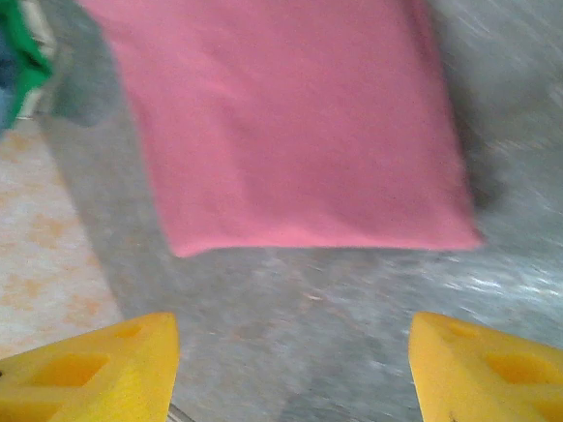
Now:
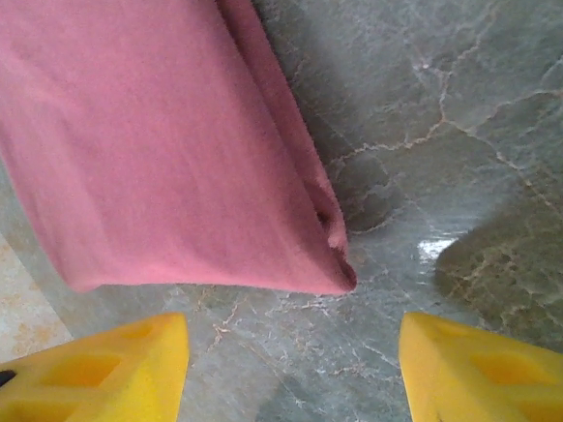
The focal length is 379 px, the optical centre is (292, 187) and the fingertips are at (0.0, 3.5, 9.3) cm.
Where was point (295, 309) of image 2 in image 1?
[398, 274]
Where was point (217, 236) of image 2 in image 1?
[363, 203]
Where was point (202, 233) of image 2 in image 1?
[349, 201]
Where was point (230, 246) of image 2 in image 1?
[374, 211]
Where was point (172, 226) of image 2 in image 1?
[319, 195]
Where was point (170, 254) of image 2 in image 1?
[311, 218]
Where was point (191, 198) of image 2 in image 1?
[344, 173]
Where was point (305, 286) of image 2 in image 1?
[443, 242]
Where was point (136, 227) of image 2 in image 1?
[280, 196]
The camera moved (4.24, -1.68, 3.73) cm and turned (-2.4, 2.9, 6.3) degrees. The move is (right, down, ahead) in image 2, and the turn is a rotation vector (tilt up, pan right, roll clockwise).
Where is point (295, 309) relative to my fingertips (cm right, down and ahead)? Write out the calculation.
Same point in image 1: (398, 274)
Lens distortion: small
Without the rotation = (398, 274) rotated by (2.4, -2.9, -6.3) degrees = (385, 246)
Parallax in x = 385 - 295 = 90 px
Pixels from centre = 385 - 292 = 93 px
Depth = (focal length * move right - pixels from centre * move ahead) / parallax = (379 * 4.24 - 93 * 3.73) / 90 = (1606.96 - 346.89) / 90 = 1260.07 / 90 = 14.0 cm
Right of the camera = (x - centre x) * depth / focal length = (295 - 292) * 14.0 / 379 = 0.1 cm
Down from the camera = (y - centre y) * depth / focal length = (309 - 187) * 14.0 / 379 = 4.5 cm
From the fingertips = (right, down, depth) - fingertips = (0.1, 4.5, 14.0) - (0.0, 3.5, 9.3) = (0.1, 1.0, 4.7) cm
Between the fingers? no
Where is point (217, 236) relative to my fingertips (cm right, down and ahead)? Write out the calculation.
Same point in image 1: (363, 203)
Lens distortion: small
Without the rotation = (363, 203) rotated by (2.4, -2.9, -6.3) degrees = (344, 180)
Parallax in x = 344 - 217 = 127 px
Pixels from centre = 344 - 292 = 52 px
Depth = (focal length * move right - pixels from centre * move ahead) / parallax = (379 * 4.24 - 52 * 3.73) / 127 = (1606.96 - 193.96) / 127 = 1413 / 127 = 11.1 cm
Right of the camera = (x - centre x) * depth / focal length = (217 - 292) * 11.1 / 379 = -2.2 cm
Down from the camera = (y - centre y) * depth / focal length = (236 - 187) * 11.1 / 379 = 1.4 cm
From the fingertips = (right, down, depth) - fingertips = (-2.2, 1.4, 11.1) - (0.0, 3.5, 9.3) = (-2.2, -2.1, 1.8) cm
Between the fingers? no
